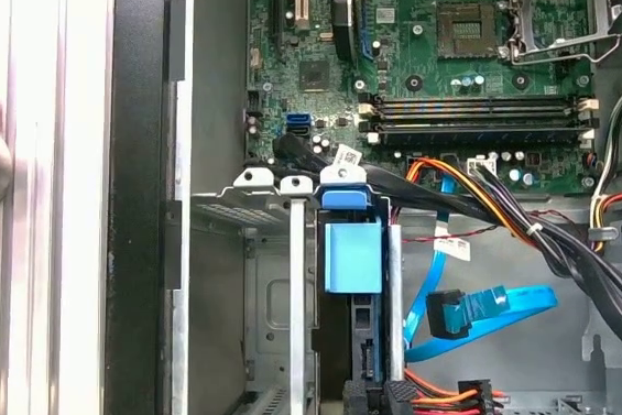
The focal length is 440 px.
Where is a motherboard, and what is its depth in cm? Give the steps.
Location: (379, 59)
Endpoints: (248, 79), (591, 79)
Size in pixels = 591 - 248 = 343 px
Actual size ≈ 24.2 cm
Depth = focal length × actual size / size in pixels = 440 × 24.2 / 343 = 31.0 cm
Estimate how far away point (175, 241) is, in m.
0.155
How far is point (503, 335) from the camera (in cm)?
31.4
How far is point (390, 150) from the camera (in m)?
0.303
